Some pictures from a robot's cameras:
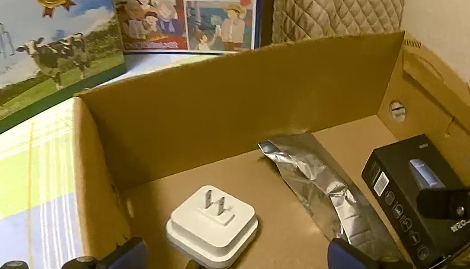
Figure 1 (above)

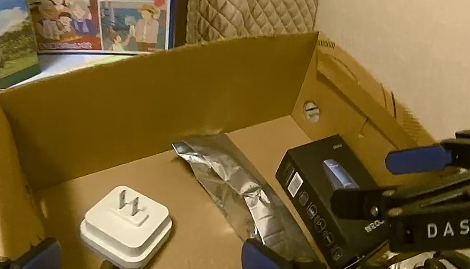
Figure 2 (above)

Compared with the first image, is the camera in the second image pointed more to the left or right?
Right
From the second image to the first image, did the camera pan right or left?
Left
